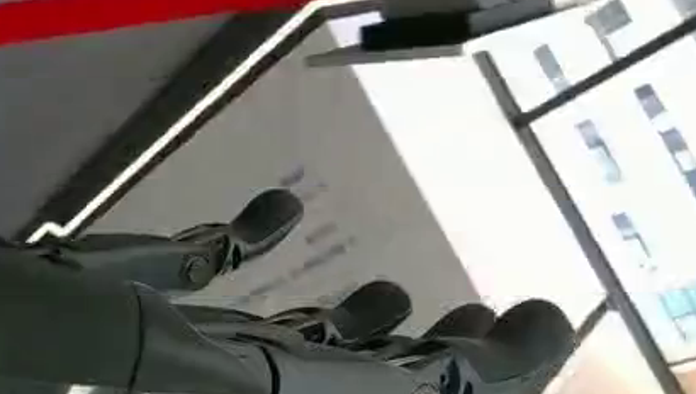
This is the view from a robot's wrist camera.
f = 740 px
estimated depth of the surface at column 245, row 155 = 3.738m
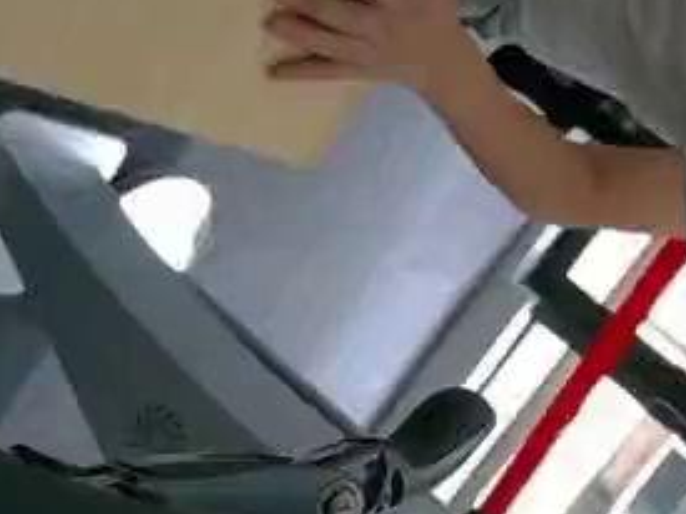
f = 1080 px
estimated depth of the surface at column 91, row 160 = 1.895m
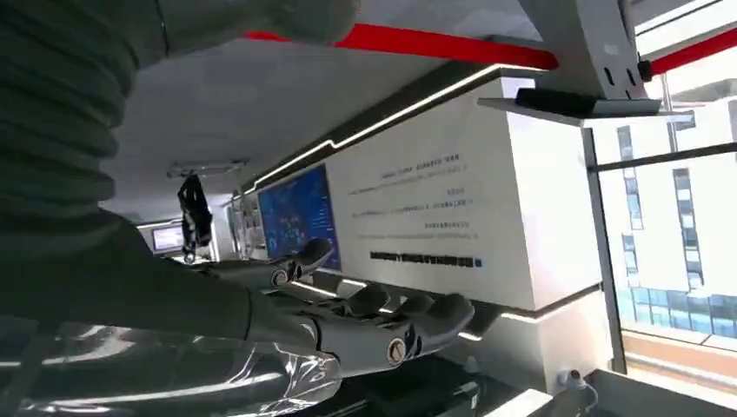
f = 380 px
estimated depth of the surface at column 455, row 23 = 2.497m
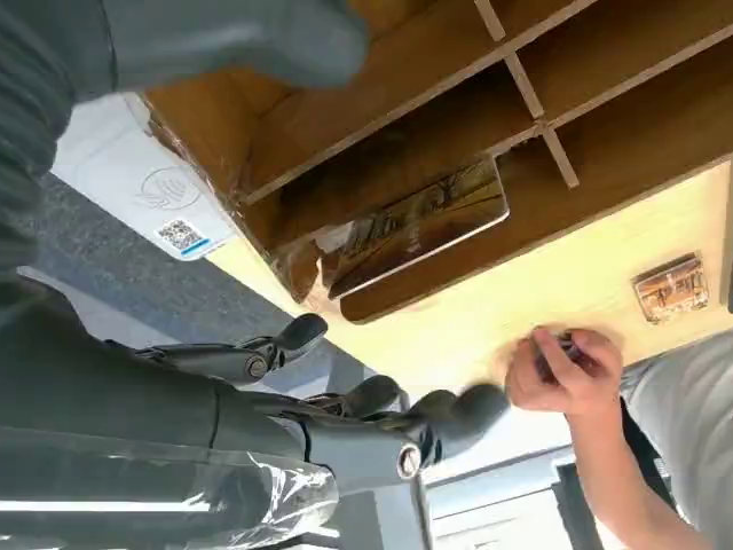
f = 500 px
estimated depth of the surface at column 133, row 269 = 1.464m
